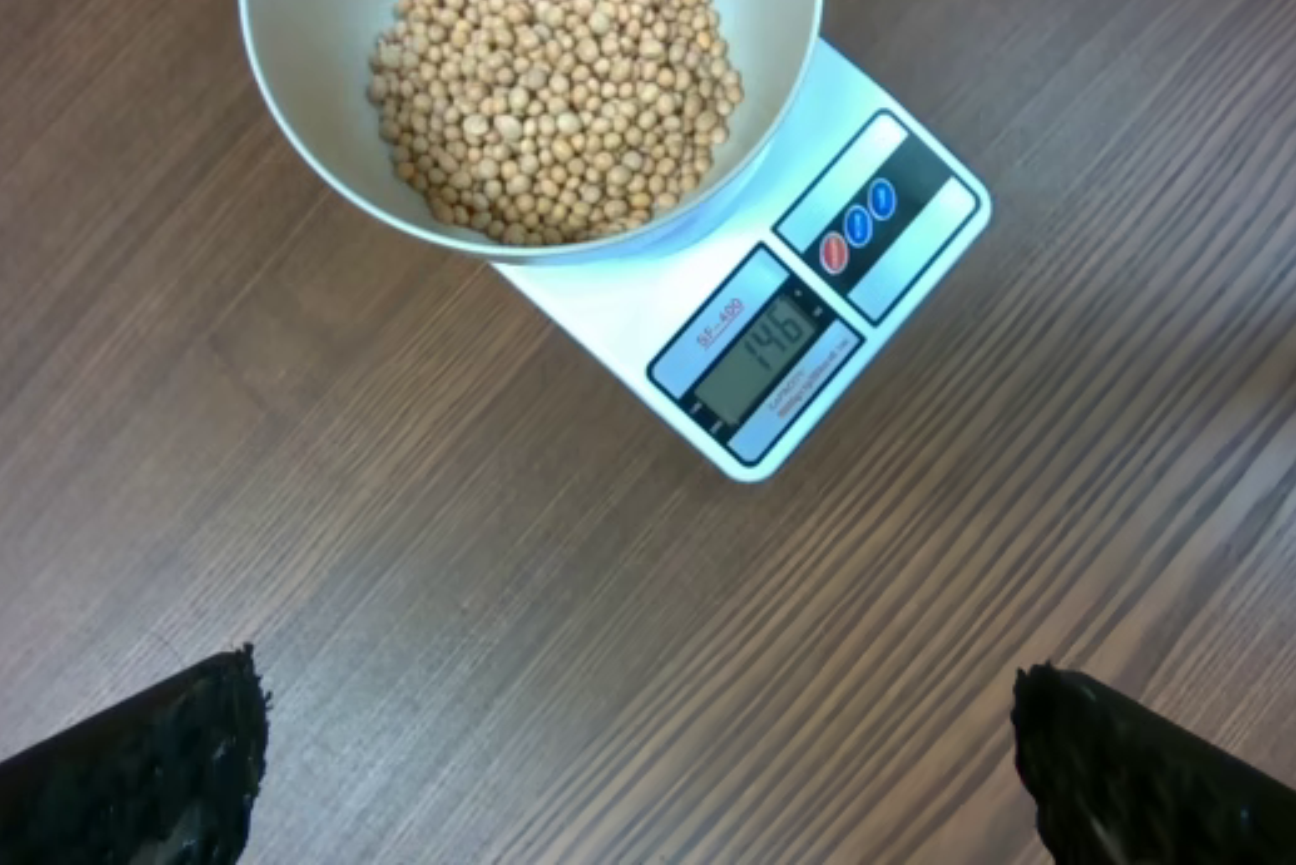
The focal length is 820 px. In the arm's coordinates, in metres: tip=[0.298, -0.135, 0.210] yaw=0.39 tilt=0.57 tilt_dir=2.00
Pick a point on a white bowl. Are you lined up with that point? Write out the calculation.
White bowl: at (317, 3)
Going straight down, the gripper lands at: (672, 568)
Error right in the image ≈ -0.112 m
Error up in the image ≈ 0.179 m
Image right, in the arm's axes = (cos(yaw), sin(yaw)) = (cos(0.39), sin(0.39)) = (0.925, 0.380)
Image up, in the arm's axes = (-sin(yaw), cos(yaw)) = (-0.380, 0.925)
Move = error right × image right + error up × image up = -0.112 × (0.925, 0.380) + 0.179 × (-0.380, 0.925) = (-0.172, 0.123) m
New position = tip + move = (0.298, -0.135) + (-0.172, 0.123) = (0.126, -0.012) m
Distance to move = √((-0.172)² + 0.123²) = 0.211 m
Lined up (within 0.02 m)? 0.211 ≥ 0.02, so no
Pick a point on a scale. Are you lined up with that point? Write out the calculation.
Scale: at (740, 317)
Going straight down, the gripper lands at: (672, 568)
Error right in the image ≈ 0.024 m
Error up in the image ≈ 0.094 m
Image right, in the arm's axes = (cos(yaw), sin(yaw)) = (cos(0.39), sin(0.39)) = (0.925, 0.380)
Image up, in the arm's axes = (-sin(yaw), cos(yaw)) = (-0.380, 0.925)
Move = error right × image right + error up × image up = 0.024 × (0.925, 0.380) + 0.094 × (-0.380, 0.925) = (-0.014, 0.096) m
New position = tip + move = (0.298, -0.135) + (-0.014, 0.096) = (0.284, -0.039) m
Distance to move = √((-0.014)² + 0.096²) = 0.097 m
Lined up (within 0.02 m)? 0.097 ≥ 0.02, so no
